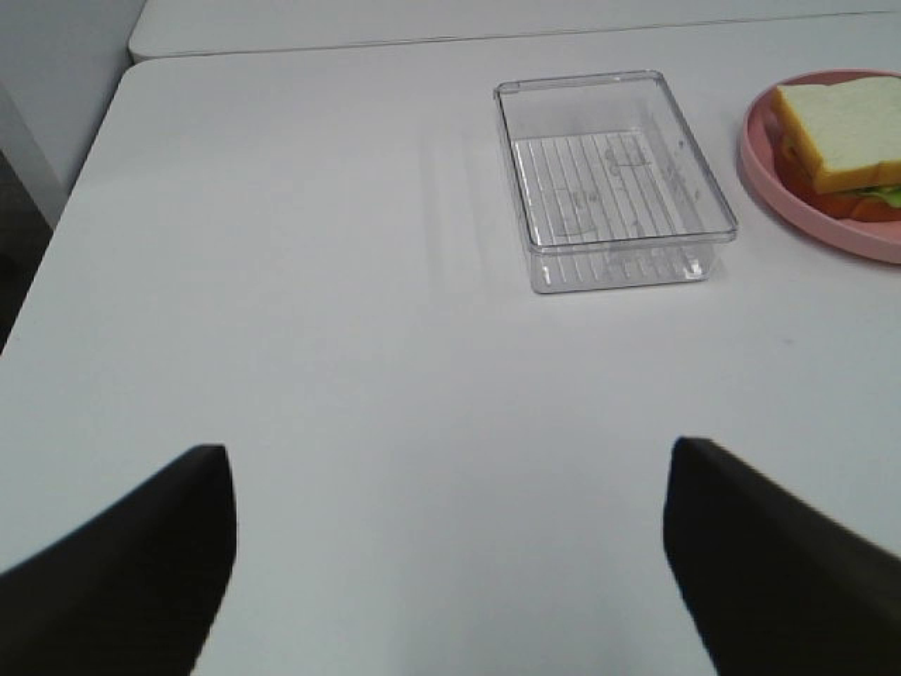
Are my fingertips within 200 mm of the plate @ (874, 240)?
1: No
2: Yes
1
